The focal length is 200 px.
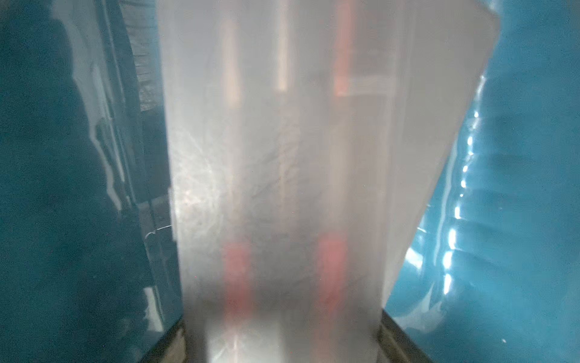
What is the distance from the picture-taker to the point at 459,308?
141mm

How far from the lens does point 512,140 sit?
0.114m

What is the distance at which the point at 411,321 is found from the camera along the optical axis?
0.153 m

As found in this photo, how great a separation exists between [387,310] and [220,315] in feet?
0.450

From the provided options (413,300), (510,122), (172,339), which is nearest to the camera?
(172,339)

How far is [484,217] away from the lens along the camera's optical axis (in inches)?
5.14

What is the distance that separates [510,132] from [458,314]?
0.377 feet

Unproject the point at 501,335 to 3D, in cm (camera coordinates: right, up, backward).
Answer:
(13.2, -8.5, -12.4)

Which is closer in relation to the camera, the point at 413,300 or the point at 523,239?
the point at 523,239

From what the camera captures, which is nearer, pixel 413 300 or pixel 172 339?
pixel 172 339

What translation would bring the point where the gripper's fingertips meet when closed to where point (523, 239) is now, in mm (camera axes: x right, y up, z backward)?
(134, 23, -19)

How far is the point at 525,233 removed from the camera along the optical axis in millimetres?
113

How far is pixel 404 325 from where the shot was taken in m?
0.152

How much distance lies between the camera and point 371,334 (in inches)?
3.05

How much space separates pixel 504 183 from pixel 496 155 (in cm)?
1.6

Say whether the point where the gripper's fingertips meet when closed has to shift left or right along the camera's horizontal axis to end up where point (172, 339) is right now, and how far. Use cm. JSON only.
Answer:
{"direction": "left", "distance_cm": 3.8}

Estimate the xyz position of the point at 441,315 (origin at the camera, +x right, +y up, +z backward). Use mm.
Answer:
(113, -87, -147)

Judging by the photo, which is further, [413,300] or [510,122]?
[413,300]

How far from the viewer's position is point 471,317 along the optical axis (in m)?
0.136

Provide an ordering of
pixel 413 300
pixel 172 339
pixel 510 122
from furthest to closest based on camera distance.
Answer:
pixel 413 300 > pixel 510 122 > pixel 172 339

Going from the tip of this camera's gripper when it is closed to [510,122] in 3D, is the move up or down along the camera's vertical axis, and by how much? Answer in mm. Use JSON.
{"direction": "up", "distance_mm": 84}

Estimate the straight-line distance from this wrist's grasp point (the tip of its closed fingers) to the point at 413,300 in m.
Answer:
0.120

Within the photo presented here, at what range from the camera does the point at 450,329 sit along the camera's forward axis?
0.141m

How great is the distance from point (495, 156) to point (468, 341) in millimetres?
112

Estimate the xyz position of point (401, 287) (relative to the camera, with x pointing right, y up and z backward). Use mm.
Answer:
(90, -72, -157)

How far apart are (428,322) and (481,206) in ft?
0.281

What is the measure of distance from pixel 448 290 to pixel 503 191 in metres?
0.074
